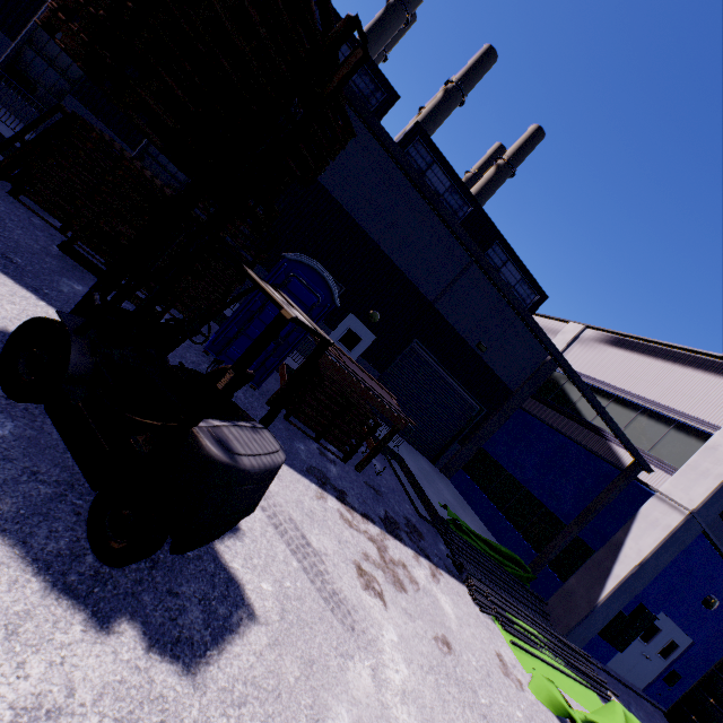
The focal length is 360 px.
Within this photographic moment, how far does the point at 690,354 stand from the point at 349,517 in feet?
46.1

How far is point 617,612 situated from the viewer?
10461mm

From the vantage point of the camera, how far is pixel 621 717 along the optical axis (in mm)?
6855

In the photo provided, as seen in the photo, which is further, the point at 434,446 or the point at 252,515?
the point at 434,446

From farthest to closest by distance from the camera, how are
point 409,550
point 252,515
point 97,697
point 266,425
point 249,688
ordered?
point 409,550
point 252,515
point 266,425
point 249,688
point 97,697

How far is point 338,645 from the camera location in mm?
3699

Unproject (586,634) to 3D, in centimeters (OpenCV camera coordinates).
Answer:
(649, 785, 1041)

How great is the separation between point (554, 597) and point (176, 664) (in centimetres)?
1226

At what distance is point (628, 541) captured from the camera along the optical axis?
1056 centimetres

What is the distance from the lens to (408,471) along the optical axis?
11.9m

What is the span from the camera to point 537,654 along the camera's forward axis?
294 inches

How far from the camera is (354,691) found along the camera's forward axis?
11.1 feet

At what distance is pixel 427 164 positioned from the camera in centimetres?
1600

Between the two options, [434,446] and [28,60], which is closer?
[28,60]

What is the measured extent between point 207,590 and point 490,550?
10049 millimetres

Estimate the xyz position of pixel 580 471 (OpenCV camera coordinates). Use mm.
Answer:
(7927, 3994, 13109)

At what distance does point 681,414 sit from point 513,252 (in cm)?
986

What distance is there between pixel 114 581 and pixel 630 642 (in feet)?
48.9

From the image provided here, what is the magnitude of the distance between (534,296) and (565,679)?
16072 mm

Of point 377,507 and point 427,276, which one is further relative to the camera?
point 427,276

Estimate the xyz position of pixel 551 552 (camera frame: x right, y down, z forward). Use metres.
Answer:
(5.99, 6.03, 11.38)

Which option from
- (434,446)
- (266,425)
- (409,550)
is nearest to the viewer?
(266,425)

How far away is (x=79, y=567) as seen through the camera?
8.13 ft
